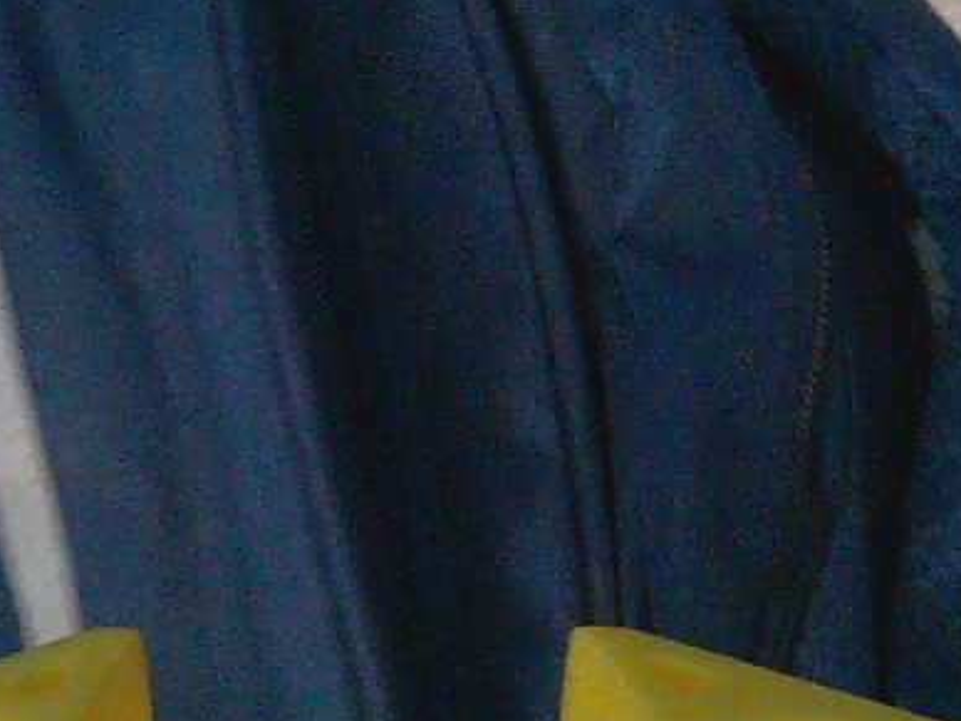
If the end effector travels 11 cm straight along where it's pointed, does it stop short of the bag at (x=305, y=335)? No
